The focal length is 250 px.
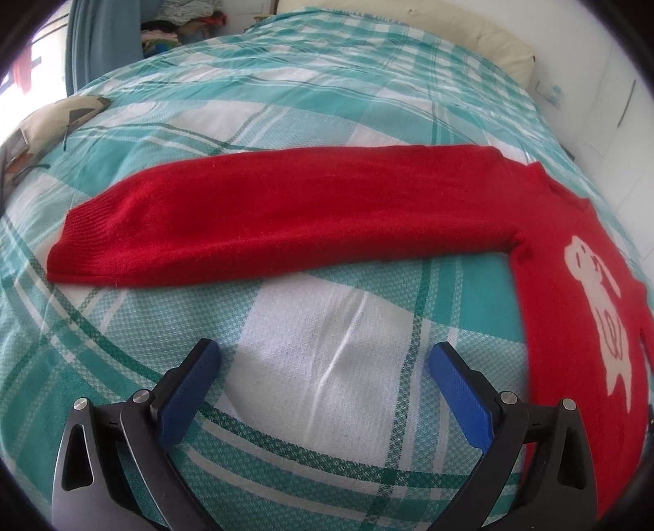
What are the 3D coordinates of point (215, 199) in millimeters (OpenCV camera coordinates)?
(-61, -40, 130)

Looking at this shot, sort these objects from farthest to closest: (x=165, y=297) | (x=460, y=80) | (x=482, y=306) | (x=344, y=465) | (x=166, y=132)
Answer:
(x=460, y=80) → (x=166, y=132) → (x=482, y=306) → (x=165, y=297) → (x=344, y=465)

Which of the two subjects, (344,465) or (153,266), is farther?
(153,266)

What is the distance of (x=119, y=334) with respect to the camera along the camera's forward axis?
8.7 centimetres

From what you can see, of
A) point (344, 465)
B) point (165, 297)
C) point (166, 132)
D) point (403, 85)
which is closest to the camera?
point (344, 465)

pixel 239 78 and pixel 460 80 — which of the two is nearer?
pixel 239 78

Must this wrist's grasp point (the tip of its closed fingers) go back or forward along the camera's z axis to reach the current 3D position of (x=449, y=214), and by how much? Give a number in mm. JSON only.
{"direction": "forward", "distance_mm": 22}

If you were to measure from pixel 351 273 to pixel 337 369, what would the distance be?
1.84 inches

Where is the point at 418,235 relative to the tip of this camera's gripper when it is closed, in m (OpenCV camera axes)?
(0.053, -0.054, 0.000)

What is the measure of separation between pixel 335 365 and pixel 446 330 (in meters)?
0.059

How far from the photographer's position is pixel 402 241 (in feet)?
0.421

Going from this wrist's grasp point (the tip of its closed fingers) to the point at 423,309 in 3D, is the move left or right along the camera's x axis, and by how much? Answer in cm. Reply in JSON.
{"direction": "right", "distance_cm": 4.9}

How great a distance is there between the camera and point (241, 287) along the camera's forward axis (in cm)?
10.9

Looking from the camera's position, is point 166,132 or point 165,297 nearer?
point 165,297

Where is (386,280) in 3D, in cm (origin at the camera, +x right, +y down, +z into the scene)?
(3.1, 0.4, 12.1)

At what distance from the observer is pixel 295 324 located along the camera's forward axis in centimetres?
10.0

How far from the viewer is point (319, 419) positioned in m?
0.080

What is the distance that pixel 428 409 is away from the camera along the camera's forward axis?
8.6 centimetres

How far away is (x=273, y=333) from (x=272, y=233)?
0.171 feet

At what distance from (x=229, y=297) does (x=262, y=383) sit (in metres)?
0.041

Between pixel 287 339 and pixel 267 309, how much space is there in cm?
1.6

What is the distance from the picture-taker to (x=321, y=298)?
0.355 feet

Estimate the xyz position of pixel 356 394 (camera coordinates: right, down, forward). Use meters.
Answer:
(0.012, 0.047, 0.086)

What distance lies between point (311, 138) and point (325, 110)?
0.197ft

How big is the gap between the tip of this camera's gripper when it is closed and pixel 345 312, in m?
0.031

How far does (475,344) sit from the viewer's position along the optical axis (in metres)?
0.107

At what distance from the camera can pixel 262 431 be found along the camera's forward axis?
7.7 centimetres
